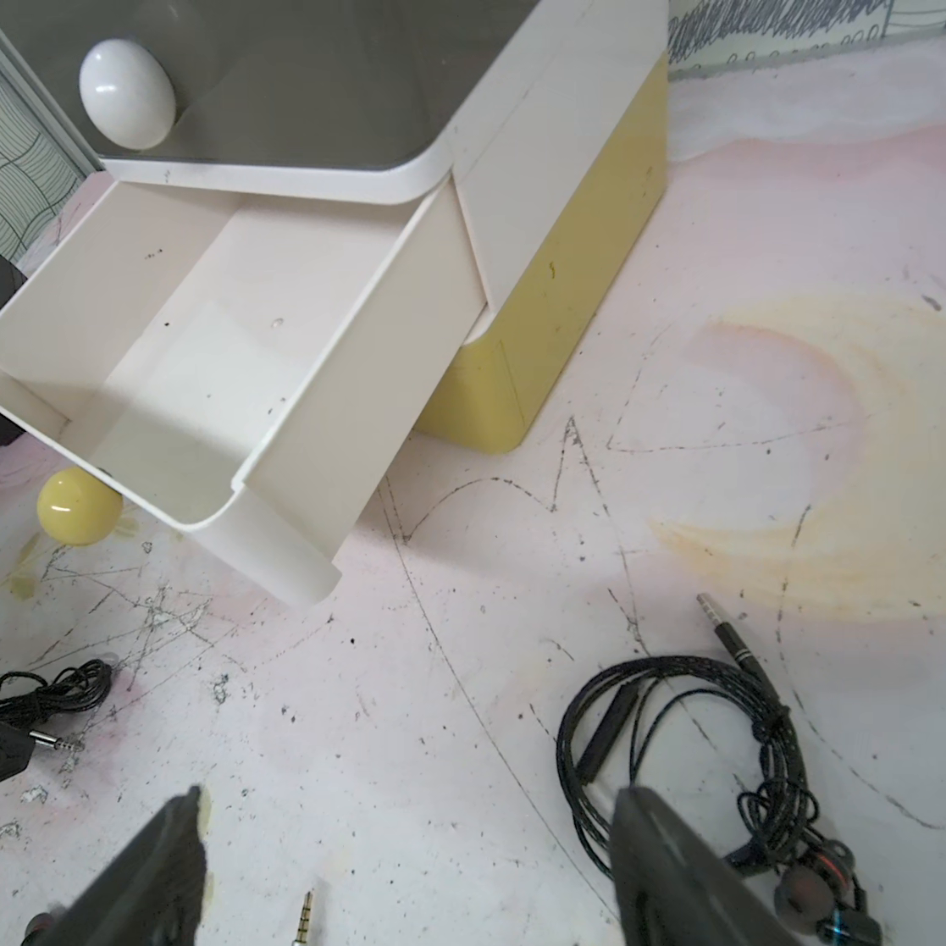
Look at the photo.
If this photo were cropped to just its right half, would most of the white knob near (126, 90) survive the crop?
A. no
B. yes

A

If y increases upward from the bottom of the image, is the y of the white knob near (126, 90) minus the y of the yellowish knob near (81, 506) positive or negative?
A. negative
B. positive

B

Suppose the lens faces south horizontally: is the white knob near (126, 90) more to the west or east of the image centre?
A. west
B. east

B

